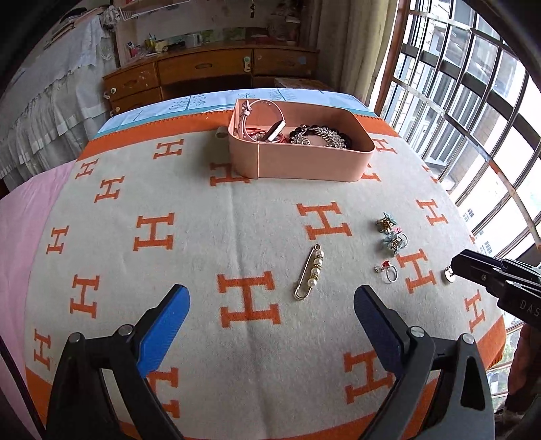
Length of the straight line joining the surface at (126, 246) and the surface at (209, 73) (millimetres)?
Answer: About 1040 mm apart.
Can you tell how far the surface at (123, 160) is from the camera (millimetres)?
Answer: It's roughly 253 mm from the lens.
How far would I have to move to get from the surface at (214, 250) to the surface at (346, 222) in a straight line (millimetres)?
Answer: roughly 132 mm
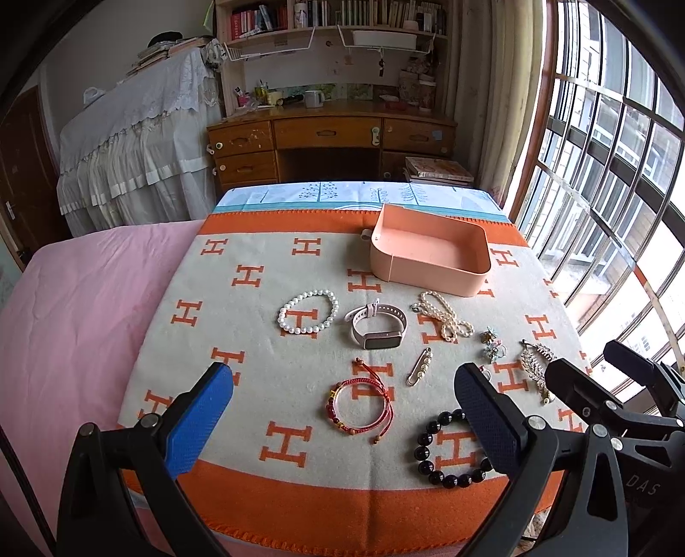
Length of the straight line joining the surface at (262, 395) and the surface at (473, 244) (millimetres)?
Answer: About 387 mm apart.
Can you tell how far the surface at (360, 206) is from the camera (millimetres)?
Answer: It's roughly 507 mm from the lens.
How far would I have to move to get from the surface at (370, 426) to the surface at (452, 193) in a straight line (millimetres)?
Answer: roughly 542 mm
